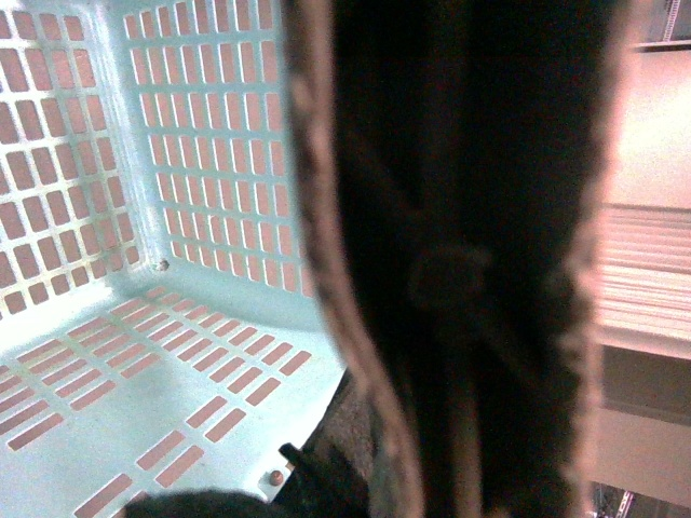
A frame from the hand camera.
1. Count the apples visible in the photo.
There are zero apples visible.
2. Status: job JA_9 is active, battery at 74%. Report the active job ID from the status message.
JA_9
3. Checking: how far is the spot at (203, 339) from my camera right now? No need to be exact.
11 inches
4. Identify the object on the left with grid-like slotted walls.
It is a plastic basket.
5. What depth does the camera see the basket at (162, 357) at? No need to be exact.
10 inches
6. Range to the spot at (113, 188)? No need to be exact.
11 inches
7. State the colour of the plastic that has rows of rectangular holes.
Pale blue-green
